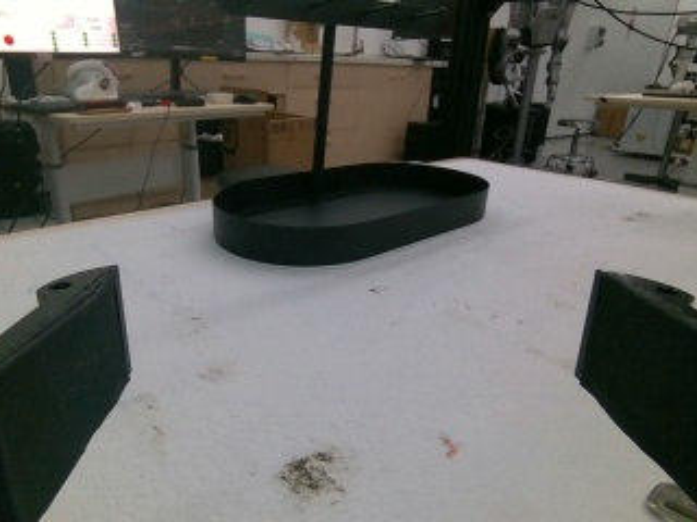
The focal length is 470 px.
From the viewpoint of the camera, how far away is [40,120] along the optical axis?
4.337ft

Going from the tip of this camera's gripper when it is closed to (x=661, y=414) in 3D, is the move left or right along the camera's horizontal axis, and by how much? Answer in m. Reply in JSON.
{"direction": "right", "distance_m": 0.051}

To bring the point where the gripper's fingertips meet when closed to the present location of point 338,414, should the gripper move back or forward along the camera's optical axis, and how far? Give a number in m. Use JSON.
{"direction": "forward", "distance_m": 0.083}

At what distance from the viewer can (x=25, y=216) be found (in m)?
1.904

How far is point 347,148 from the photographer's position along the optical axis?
11.606 ft

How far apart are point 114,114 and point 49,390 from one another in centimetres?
149.3

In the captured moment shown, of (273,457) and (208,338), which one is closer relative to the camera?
(273,457)

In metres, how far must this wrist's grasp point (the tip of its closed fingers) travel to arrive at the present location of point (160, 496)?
0.100

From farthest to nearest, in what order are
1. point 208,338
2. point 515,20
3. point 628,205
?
point 515,20, point 628,205, point 208,338

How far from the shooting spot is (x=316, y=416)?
195 mm

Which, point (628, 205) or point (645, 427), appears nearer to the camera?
point (645, 427)

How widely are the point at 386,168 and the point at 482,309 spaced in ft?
0.989

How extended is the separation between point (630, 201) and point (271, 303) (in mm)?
512

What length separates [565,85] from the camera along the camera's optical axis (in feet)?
15.023

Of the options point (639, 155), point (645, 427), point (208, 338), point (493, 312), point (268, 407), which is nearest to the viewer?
point (645, 427)

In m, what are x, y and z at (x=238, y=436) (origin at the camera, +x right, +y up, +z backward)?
(-0.043, -0.068, -0.180)

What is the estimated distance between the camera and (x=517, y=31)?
370.9cm

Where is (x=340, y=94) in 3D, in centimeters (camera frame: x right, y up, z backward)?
(-6.1, 117.1, -333.0)

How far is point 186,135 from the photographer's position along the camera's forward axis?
205.0 cm

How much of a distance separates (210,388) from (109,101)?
5.310 ft

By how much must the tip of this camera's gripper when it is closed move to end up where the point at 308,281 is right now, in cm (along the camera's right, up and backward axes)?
(-2.7, -0.6, -20.4)

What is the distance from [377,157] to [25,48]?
8.880 ft

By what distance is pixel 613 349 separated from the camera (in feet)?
0.298

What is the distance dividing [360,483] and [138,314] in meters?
0.162

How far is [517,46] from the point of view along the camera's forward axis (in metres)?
3.778

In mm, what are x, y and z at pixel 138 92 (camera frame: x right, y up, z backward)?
(-938, 753, -2023)

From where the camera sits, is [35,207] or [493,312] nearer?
[493,312]
